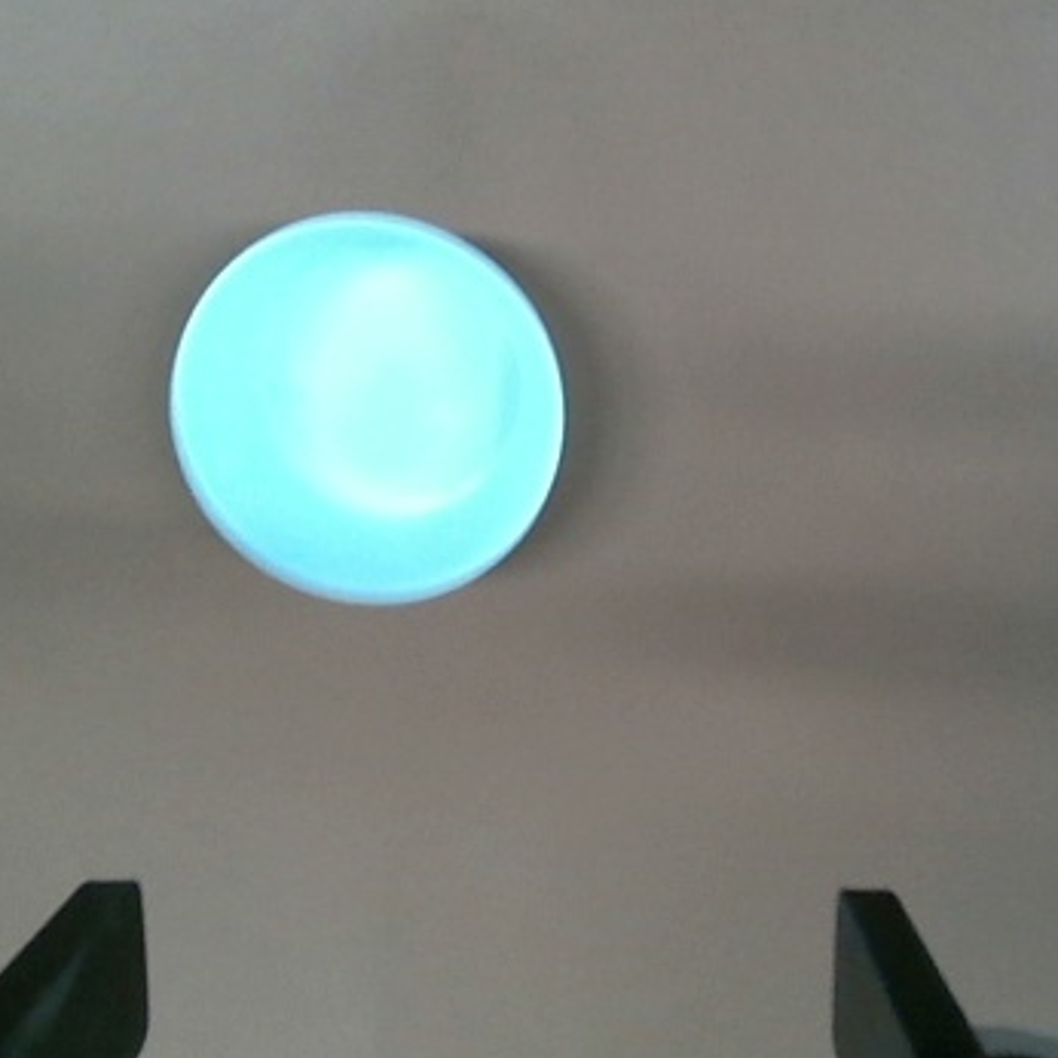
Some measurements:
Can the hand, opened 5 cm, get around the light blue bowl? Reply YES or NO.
NO

